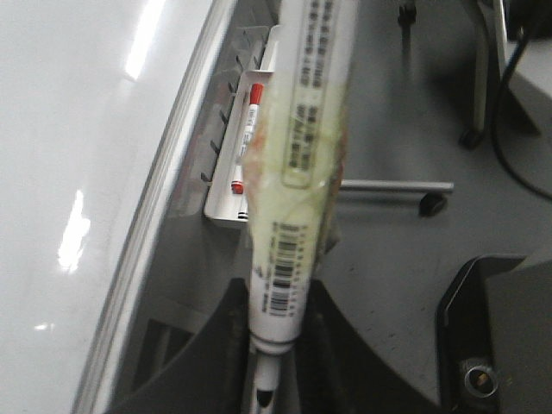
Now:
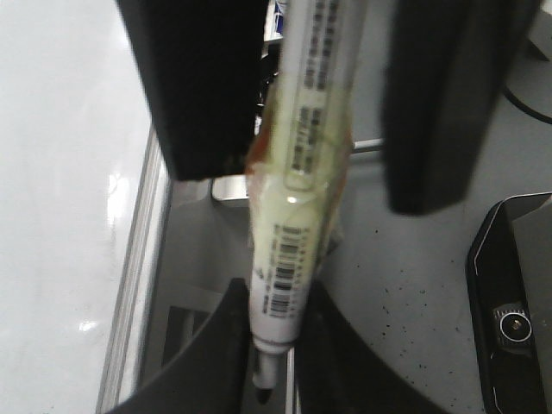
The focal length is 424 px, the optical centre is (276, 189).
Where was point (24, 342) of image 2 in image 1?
[3, 339]
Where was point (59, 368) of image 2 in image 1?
[35, 370]
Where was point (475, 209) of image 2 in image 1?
[450, 259]
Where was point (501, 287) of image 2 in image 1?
[469, 340]
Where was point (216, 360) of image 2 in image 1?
on the gripper
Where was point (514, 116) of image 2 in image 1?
[494, 175]
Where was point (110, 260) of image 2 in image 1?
[103, 265]
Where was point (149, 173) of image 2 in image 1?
[153, 183]
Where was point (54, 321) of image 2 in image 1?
[37, 320]
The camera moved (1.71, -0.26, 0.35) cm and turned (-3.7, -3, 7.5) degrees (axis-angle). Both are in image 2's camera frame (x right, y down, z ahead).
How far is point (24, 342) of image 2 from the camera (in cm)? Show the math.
In image 1: (3, 339)
Lens distortion: small
Without the rotation = (3, 339) rotated by (3.7, 3, -7.5) degrees = (58, 336)
Shift in x = 58 - 24 = 34 px
Pixels from centre = 58 - 276 = -218 px
Depth = (focal length · move right - pixels from centre · move ahead) / shift = (424 · 1.71 - (-218) · 0.35) / 34 = (725.04 - (-76.3)) / 34 = 801.34 / 34 = 23.6 cm
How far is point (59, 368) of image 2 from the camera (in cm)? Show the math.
In image 1: (35, 370)
Lens distortion: small
Without the rotation = (35, 370) rotated by (3.7, 3, -7.5) degrees = (92, 361)
Shift in x = 92 - 59 = 33 px
Pixels from centre = 92 - 276 = -184 px
Depth = (focal length · move right - pixels from centre · move ahead) / shift = (424 · 1.71 - (-184) · 0.35) / 33 = (725.04 - (-64.4)) / 33 = 789.44 / 33 = 23.9 cm
